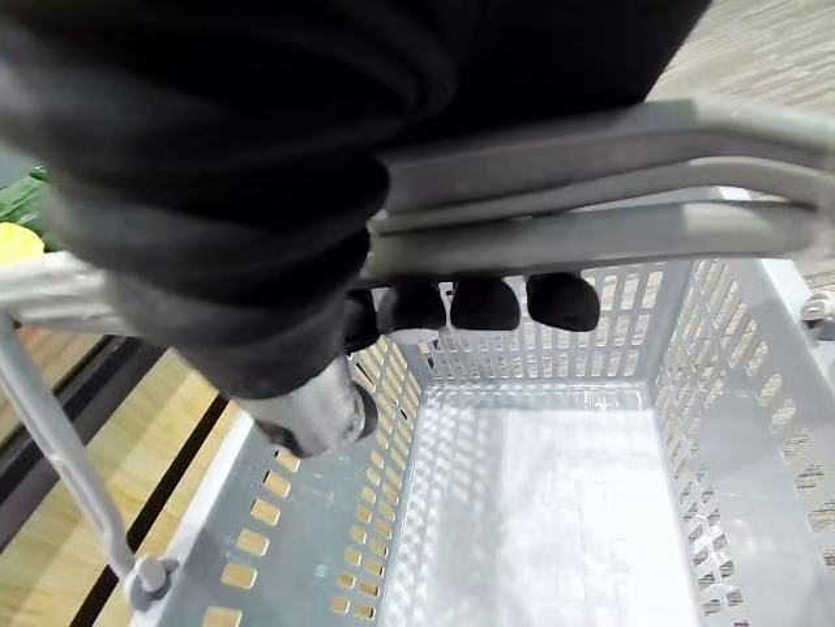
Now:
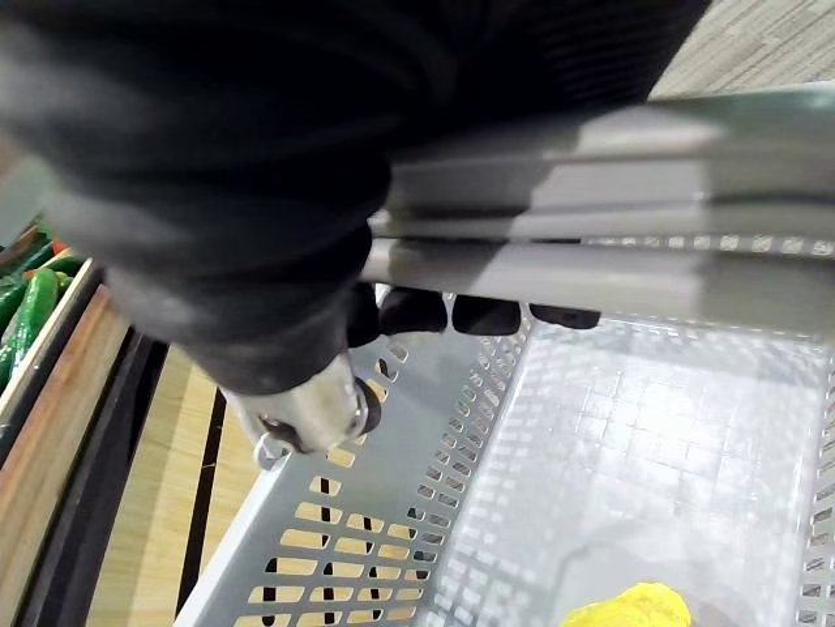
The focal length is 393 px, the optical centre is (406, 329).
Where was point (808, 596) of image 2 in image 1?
out of view
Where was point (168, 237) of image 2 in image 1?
on the gripper
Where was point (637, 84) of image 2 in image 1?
on the gripper
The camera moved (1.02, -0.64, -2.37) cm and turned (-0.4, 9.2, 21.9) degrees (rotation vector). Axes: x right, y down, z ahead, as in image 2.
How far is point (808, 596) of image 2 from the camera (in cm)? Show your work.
Match in image 1: out of view, so can't triangulate
Depth by eye ≈ 20.5 cm
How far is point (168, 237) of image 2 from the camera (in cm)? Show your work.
Match in image 1: it moves with the camera, so can't triangulate
Depth by eye ≈ 4.8 cm
